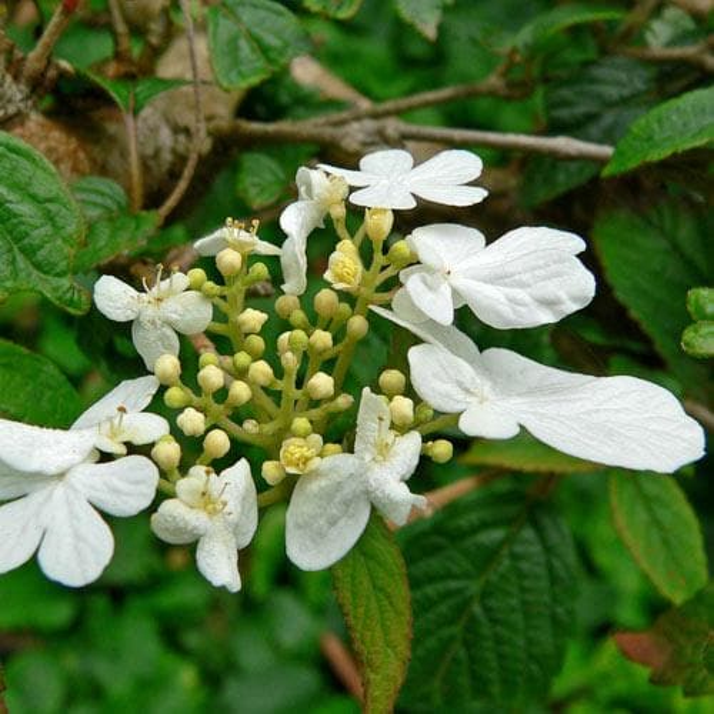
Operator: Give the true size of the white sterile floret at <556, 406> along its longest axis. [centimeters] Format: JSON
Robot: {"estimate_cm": 4}
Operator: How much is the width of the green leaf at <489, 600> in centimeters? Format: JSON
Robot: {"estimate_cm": 3}
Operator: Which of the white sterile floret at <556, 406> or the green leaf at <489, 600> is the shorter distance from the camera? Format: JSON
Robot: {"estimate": "white sterile floret"}
